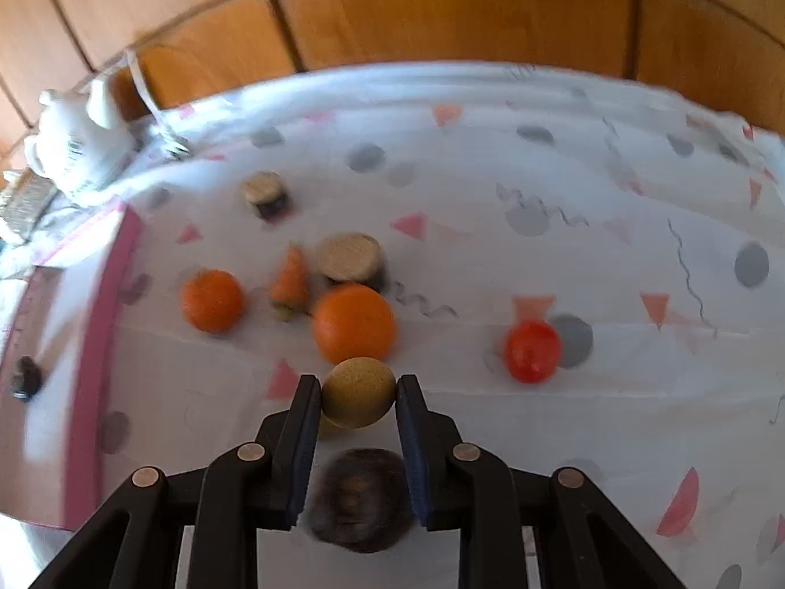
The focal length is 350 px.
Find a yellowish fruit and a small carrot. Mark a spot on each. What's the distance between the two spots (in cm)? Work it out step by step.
Yellowish fruit: pixel (359, 388), depth ≈ 11.6 cm
Small carrot: pixel (290, 293), depth ≈ 19.7 cm
Gap across the image ≈ 5.0 cm
Depth gap = 19.7 − 11.6 = 8.1 cm
Total distance = √(gap across the image² + depth gap²) = √(5.0² + 8.1²) = 9.5 cm
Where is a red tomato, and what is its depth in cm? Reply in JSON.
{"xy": [531, 345], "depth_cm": 14.5}
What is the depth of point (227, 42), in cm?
34.3
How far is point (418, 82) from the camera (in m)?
0.31
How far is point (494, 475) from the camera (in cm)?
6.7
